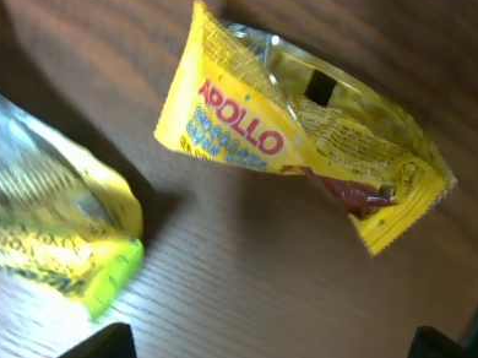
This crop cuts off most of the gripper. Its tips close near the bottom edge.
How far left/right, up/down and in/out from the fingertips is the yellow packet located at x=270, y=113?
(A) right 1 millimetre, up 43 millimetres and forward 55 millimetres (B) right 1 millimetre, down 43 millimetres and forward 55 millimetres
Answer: (A) right 1 millimetre, up 43 millimetres and forward 55 millimetres
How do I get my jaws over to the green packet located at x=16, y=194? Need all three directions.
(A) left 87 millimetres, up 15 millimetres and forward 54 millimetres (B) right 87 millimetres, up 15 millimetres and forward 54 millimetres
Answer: (A) left 87 millimetres, up 15 millimetres and forward 54 millimetres
